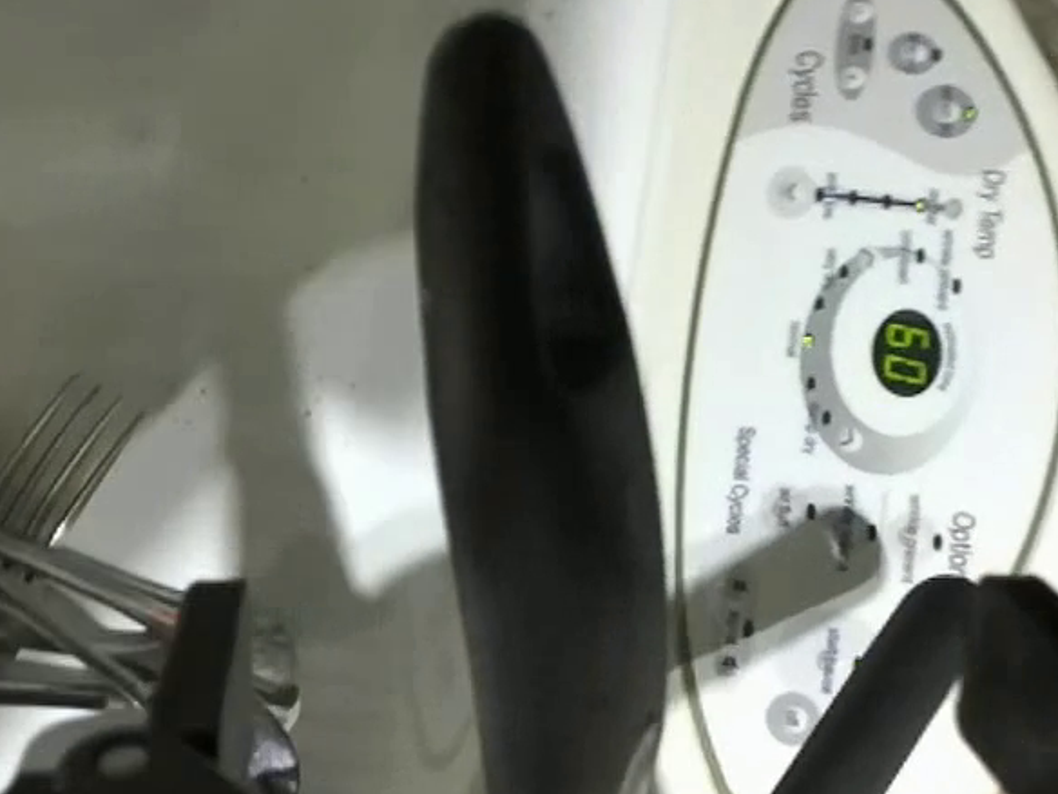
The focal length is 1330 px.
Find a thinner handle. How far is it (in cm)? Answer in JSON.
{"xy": [863, 720], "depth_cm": 39.3}
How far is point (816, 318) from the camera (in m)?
0.504
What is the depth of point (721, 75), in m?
0.531
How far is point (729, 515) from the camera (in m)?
0.500
